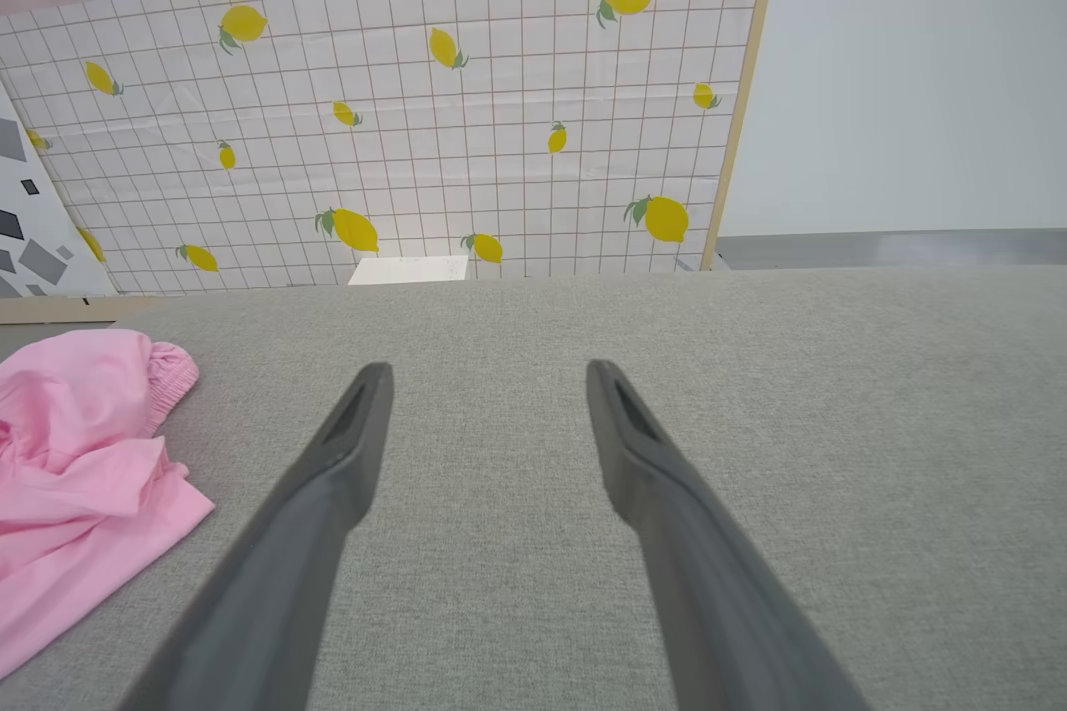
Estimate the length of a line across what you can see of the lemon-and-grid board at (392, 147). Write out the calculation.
True size ~ 124.3 cm
Endpoints: (36, 147), (725, 147)
Size in the image = 725 - 36 = 689 px
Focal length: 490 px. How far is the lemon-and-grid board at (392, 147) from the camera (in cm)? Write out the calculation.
Depth = focal length * true size / size in the image = 490 * 124.3 / 689 = 88.4 cm
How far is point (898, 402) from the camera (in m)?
0.278
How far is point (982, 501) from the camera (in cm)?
22.3
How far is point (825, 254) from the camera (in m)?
1.039
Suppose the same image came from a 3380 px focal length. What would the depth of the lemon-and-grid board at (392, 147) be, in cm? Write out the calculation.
Depth = focal length * true size / size in the image = 3380 * 124.3 / 689 = 609.8 cm
